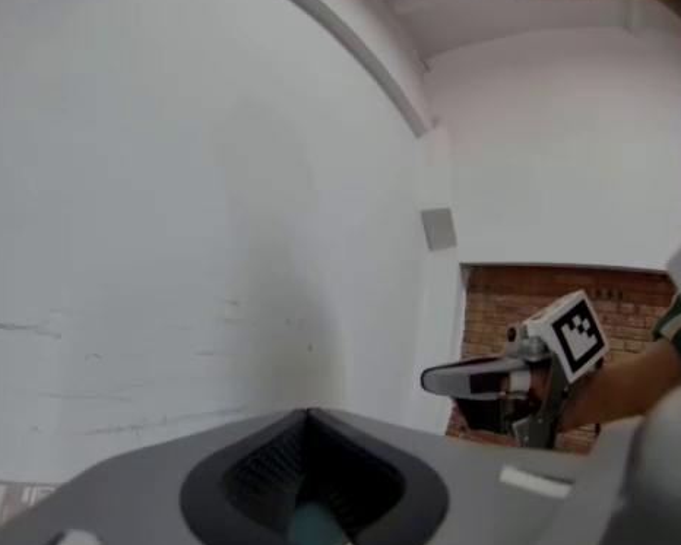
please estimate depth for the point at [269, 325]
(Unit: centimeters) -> Close to 40.1 cm.
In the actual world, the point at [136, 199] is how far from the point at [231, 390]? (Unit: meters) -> I'd say 0.352 m.
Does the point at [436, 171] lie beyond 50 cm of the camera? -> Yes
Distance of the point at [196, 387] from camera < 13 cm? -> No
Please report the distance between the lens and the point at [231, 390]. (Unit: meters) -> Looks like 0.323 m.
